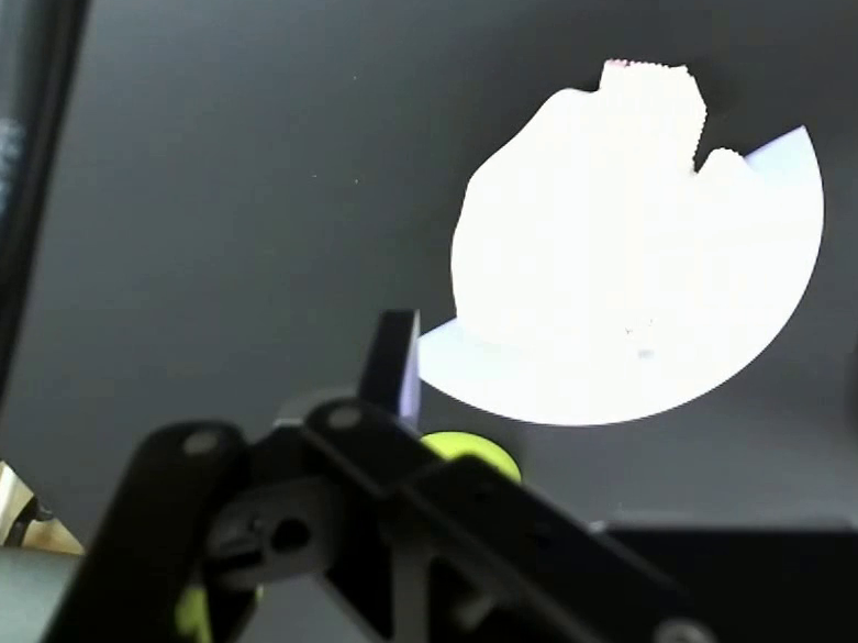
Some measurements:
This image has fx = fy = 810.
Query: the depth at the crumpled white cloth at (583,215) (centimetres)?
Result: 42.4 centimeters
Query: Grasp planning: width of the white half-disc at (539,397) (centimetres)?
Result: 19.0 centimeters
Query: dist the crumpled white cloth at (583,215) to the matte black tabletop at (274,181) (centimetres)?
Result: 16.7 centimeters
